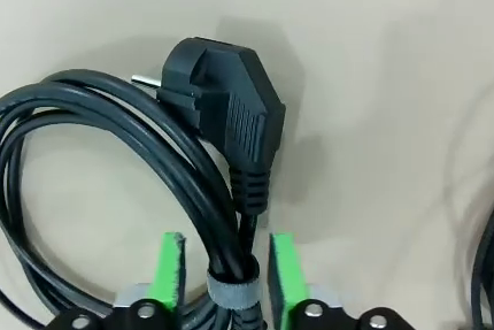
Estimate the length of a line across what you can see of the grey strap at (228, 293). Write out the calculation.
Physical size ≈ 2.0 cm
Opposite edges: (208, 291), (259, 296)
Size in the image = √((259 − 208)² + (296 − 291)²) = 51 px
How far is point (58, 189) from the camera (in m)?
0.20
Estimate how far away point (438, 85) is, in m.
0.14
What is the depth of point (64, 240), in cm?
20.7
